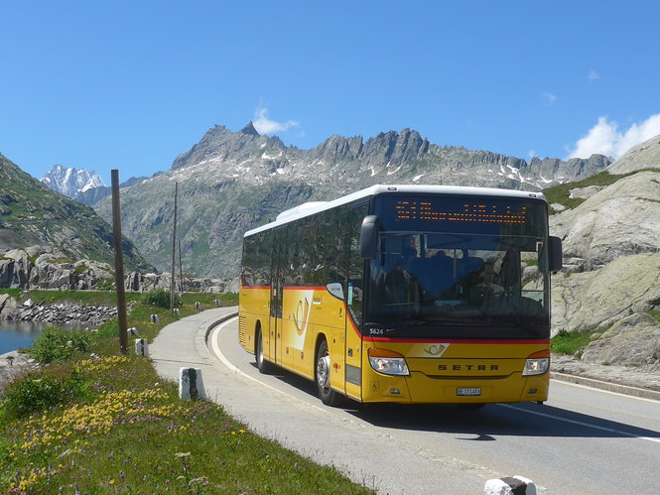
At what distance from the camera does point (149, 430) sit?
38.5 feet

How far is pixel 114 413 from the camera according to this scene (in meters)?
13.3

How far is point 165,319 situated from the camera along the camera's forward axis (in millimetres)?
50933

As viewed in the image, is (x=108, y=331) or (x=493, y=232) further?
(x=108, y=331)

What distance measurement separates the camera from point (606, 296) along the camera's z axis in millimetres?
28140

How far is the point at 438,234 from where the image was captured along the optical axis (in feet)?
43.0

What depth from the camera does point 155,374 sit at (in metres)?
19.5

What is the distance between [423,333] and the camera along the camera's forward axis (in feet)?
42.5

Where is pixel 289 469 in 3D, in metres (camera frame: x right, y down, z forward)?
(-0.48, 2.60, 9.07)

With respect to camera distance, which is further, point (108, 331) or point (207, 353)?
point (108, 331)

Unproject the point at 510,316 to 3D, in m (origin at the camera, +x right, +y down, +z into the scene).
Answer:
(3.08, 1.18, 13.20)

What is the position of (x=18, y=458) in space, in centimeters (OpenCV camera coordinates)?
(-464, 314, 1146)

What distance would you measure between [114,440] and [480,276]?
6443mm

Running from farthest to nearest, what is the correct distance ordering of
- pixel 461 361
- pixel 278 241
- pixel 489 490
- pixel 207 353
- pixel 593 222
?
pixel 593 222 → pixel 207 353 → pixel 278 241 → pixel 461 361 → pixel 489 490

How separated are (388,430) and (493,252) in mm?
3579

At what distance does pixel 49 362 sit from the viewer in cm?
2524

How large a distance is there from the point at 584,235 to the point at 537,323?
71.5ft

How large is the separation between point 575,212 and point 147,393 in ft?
90.6

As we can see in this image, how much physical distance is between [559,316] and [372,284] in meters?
18.0

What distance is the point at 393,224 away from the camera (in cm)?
1312

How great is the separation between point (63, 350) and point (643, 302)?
19976 millimetres

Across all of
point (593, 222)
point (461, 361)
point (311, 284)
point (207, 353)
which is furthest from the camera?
point (593, 222)

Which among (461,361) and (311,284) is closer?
(461,361)
